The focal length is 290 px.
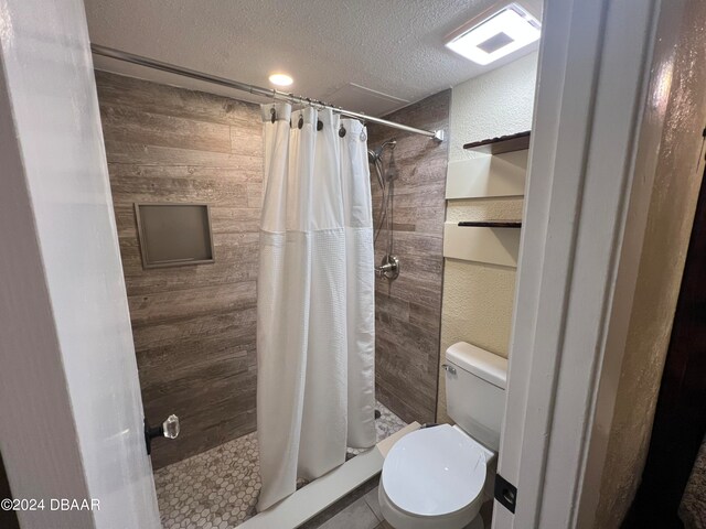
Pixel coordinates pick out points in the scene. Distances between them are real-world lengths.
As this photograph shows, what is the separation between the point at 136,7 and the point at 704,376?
2393 mm

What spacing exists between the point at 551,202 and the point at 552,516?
57 centimetres

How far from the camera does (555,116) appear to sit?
18.4 inches

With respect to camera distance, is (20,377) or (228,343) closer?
(20,377)

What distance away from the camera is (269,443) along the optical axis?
4.68 ft

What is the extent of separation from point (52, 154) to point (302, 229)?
108cm

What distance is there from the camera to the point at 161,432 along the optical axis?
791mm

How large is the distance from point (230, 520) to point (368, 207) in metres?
1.74

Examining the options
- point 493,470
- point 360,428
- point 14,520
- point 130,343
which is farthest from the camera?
point 360,428

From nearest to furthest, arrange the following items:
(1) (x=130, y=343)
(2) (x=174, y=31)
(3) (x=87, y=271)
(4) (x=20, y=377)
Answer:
(4) (x=20, y=377), (3) (x=87, y=271), (1) (x=130, y=343), (2) (x=174, y=31)

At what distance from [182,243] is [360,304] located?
1.07 m

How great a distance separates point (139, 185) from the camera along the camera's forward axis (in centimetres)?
148

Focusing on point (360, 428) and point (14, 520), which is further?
point (360, 428)

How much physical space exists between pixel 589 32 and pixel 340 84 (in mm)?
1328

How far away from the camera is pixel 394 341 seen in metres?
2.08

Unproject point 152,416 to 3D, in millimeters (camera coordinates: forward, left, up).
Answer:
(1632, 1131, -857)

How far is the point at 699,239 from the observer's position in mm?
943

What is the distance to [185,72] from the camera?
0.98m

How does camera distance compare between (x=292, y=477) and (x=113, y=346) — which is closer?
(x=113, y=346)

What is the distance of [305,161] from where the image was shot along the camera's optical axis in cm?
132

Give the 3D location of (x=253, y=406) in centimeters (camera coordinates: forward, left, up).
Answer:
(198, 68, -97)

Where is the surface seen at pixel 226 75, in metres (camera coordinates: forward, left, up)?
(1.44, 0.63, 0.94)

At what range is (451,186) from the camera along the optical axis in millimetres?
1600
